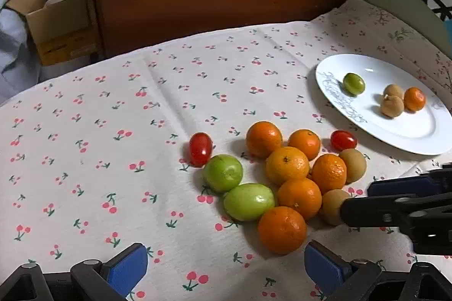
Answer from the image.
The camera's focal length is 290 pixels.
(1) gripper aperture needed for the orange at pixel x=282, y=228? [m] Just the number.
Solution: 0.033
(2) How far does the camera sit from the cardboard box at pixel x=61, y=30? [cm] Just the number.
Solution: 42.6
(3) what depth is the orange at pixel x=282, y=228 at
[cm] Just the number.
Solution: 18.1
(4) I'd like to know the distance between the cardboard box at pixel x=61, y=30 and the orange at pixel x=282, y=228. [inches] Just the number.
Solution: 21.0
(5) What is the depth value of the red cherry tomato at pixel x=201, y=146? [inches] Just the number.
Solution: 9.2
